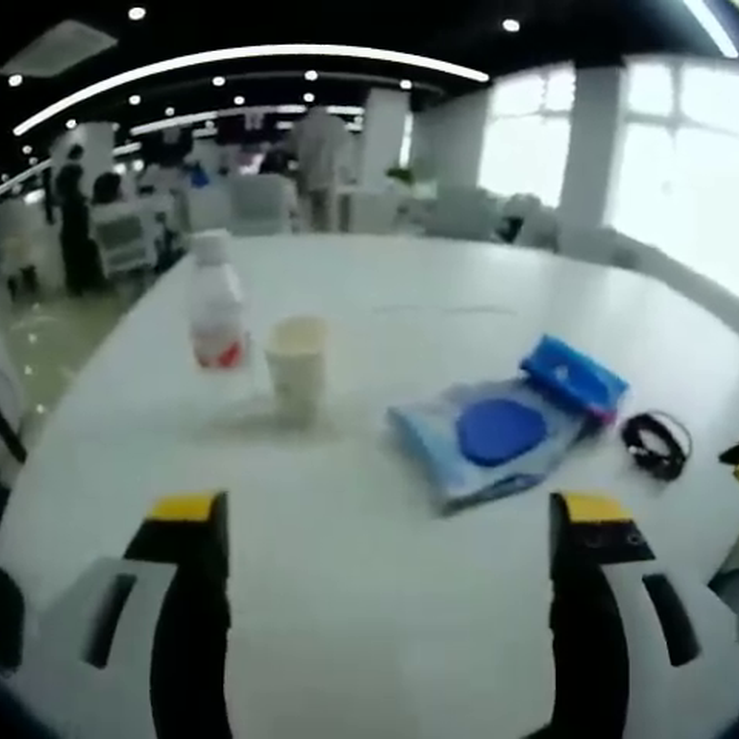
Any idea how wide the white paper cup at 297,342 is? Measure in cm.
4.7
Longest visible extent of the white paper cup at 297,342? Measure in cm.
10.1
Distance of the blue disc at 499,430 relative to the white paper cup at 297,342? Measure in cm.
20.8
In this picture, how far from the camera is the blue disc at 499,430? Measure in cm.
30.2
